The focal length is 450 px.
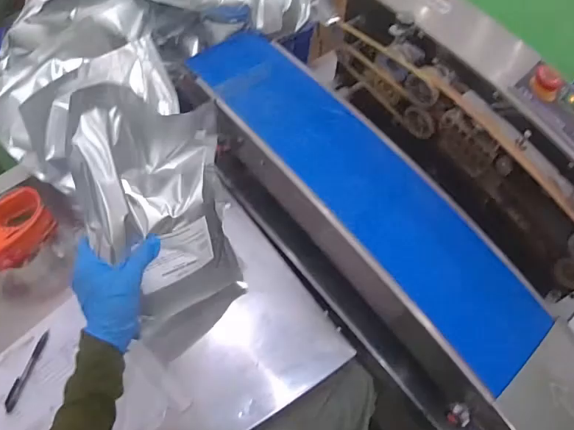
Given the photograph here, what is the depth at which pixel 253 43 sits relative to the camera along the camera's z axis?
0.691m

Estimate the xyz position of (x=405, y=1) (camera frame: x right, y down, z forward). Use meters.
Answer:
(0.178, -0.294, 0.577)

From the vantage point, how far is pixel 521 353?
48.1 centimetres

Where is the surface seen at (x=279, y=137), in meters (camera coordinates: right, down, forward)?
(-0.009, -0.104, 0.607)

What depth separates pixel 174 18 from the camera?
2.392ft

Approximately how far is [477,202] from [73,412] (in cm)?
62.2

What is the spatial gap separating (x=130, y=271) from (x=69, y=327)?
216 millimetres

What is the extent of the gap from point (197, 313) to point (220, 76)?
347 millimetres

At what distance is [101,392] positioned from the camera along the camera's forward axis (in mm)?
405

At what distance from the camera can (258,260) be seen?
2.241ft

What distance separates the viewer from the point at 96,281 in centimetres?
45.2

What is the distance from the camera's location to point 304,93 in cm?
63.6

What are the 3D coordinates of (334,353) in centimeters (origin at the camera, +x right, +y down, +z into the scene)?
(7.2, 19.7, 62.2)

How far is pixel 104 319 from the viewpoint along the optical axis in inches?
17.25

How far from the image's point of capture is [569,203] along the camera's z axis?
479mm
